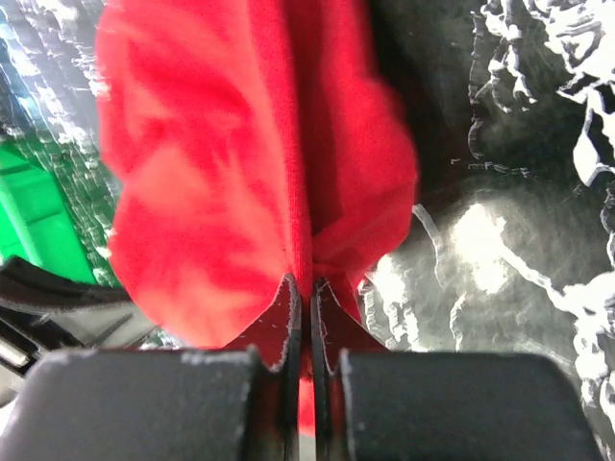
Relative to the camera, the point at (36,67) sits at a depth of 36.7 centimetres.
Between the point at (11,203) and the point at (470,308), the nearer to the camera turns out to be the point at (470,308).
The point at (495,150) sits 14.4 centimetres from the camera.
